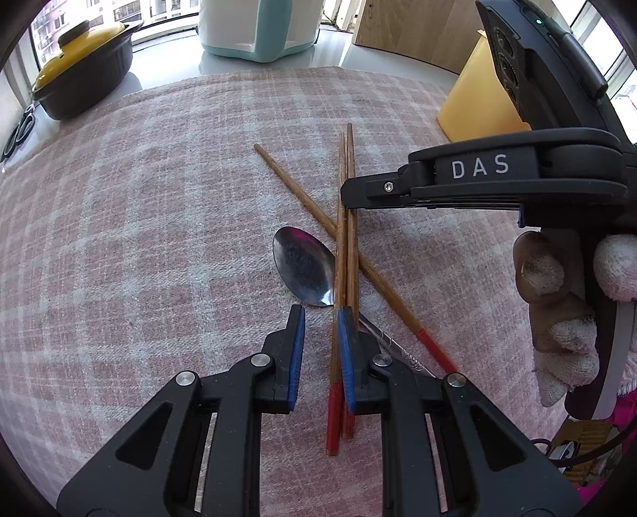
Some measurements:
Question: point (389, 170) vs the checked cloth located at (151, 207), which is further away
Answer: Point (389, 170) is deeper.

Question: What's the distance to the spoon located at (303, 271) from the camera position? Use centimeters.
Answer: The camera is 13.6 centimeters from the spoon located at (303, 271).

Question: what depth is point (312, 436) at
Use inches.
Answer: Its depth is about 4.3 inches.

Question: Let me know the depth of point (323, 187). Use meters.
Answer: About 0.169 meters from the camera.

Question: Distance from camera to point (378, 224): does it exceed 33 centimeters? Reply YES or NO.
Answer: NO

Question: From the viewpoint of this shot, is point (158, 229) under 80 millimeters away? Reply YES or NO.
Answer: NO

